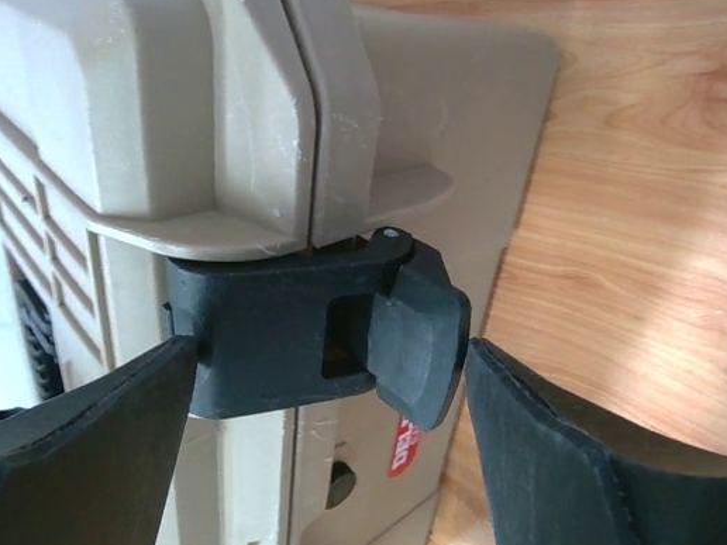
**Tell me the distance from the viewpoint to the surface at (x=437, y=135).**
~0.211 m.

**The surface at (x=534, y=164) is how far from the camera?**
~0.289 m.

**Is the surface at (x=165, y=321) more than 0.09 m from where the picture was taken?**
Yes.

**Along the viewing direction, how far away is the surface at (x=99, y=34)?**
~0.124 m.

